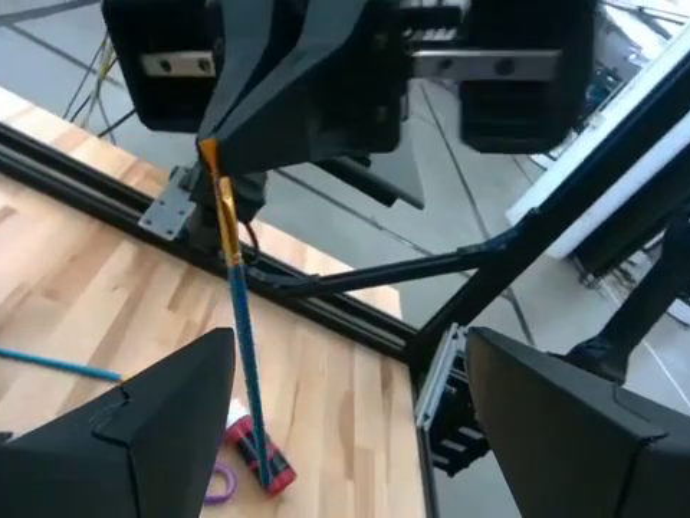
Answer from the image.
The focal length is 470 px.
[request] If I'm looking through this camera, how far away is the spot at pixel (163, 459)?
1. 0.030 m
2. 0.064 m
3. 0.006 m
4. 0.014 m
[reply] 2. 0.064 m
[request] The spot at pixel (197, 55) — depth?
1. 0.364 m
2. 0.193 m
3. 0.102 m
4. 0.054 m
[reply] 2. 0.193 m
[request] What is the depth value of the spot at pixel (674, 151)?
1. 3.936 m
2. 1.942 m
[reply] 1. 3.936 m
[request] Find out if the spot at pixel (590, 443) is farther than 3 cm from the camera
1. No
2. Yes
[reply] 2. Yes
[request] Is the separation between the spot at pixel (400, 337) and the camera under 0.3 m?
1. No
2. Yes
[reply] 1. No
